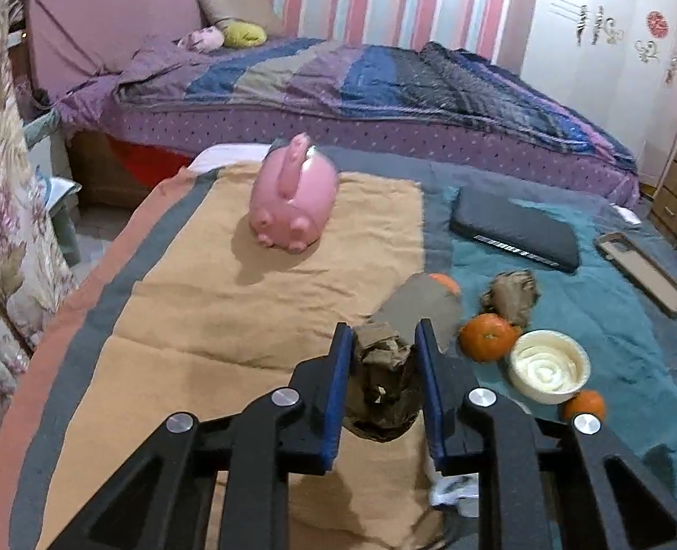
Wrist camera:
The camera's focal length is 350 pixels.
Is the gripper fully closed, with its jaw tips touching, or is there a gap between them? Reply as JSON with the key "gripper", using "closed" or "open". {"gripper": "open"}
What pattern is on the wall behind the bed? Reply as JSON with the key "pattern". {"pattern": "vertical stripes"}
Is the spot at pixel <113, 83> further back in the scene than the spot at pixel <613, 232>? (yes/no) yes
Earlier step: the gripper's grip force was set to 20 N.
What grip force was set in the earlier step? 20 N
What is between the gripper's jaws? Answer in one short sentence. A crumpled brown wad is between the gripper's jaws.
